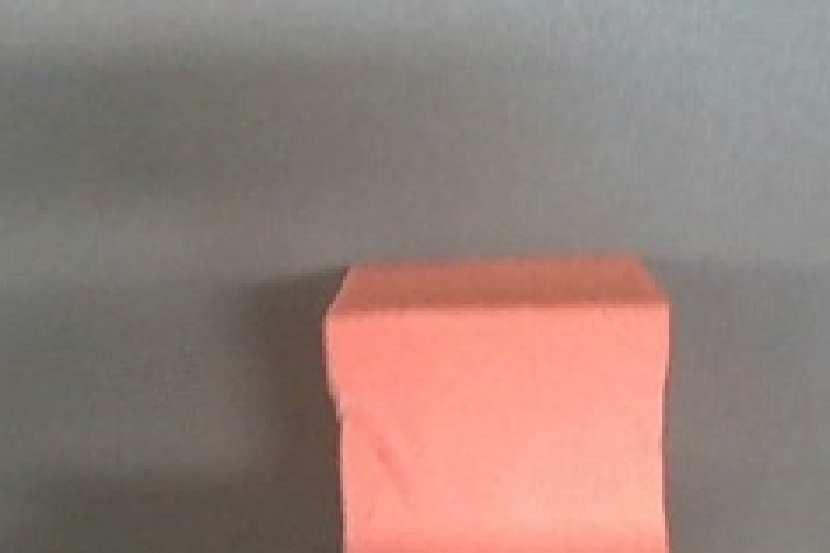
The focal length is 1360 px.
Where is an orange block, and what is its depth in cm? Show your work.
Pixel: (502, 456)
Edge pixels: (337, 462), (662, 454)
Span in pixels = √((662 - 337)² + (462 - 454)²) = 325 px
True span ≈ 5.7 cm
Distance = focal length × true span / span in pixels = 1360 × 5.7 / 325 = 23.9 cm
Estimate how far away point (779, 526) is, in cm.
30.0
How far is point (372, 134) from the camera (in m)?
0.28
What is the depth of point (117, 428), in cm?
29.6
